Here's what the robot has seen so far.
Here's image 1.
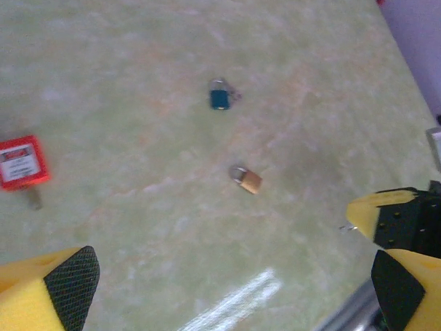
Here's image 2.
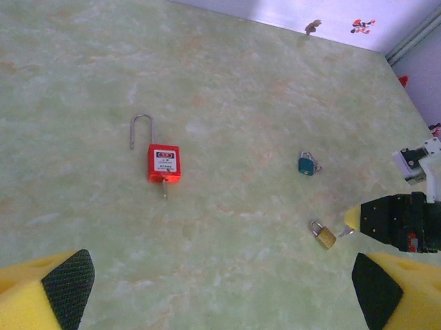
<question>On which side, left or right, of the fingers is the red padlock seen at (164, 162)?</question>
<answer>Looks like left.</answer>
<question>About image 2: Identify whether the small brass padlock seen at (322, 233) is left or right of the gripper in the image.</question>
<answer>Right.</answer>
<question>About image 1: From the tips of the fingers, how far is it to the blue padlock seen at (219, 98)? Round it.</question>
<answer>The blue padlock seen at (219, 98) is 12 inches away.</answer>
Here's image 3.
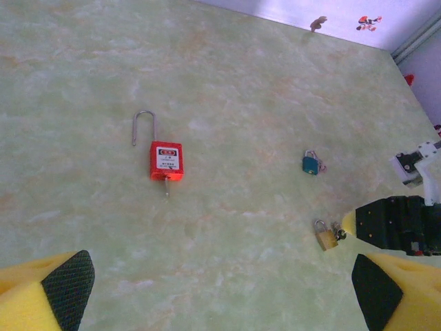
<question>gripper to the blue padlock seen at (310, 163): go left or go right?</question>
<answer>Right!</answer>
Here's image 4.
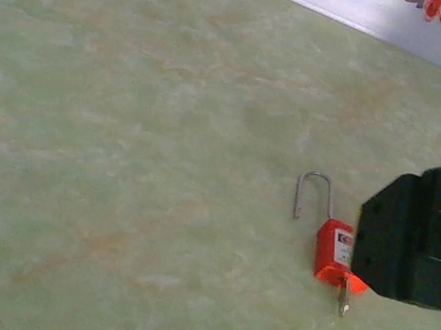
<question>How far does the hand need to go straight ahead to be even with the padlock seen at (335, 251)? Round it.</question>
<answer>Looks like 8 inches.</answer>
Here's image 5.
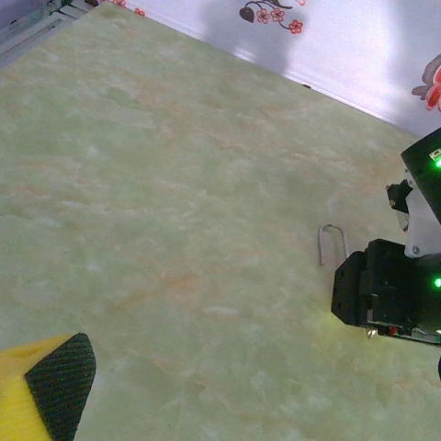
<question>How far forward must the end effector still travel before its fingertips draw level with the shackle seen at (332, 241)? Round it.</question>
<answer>11 inches ahead.</answer>
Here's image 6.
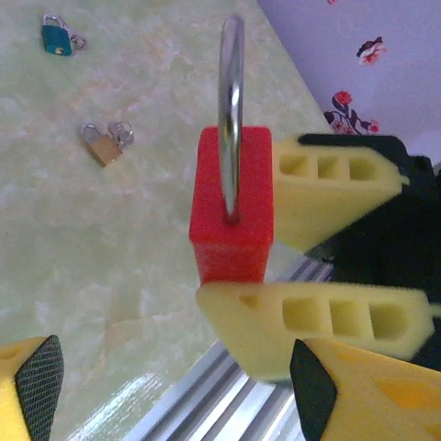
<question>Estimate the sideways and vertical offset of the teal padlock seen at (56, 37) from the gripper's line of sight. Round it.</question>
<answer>5 inches left and 2 inches up in the tool frame.</answer>
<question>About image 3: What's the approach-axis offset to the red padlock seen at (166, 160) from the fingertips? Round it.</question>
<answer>9 inches from the fingertips.</answer>
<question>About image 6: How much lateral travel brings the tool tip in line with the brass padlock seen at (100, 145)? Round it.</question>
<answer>3 inches left.</answer>
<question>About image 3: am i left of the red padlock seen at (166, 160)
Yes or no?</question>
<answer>No</answer>
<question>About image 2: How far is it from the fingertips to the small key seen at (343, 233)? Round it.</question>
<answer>About 15 inches straight-line.</answer>
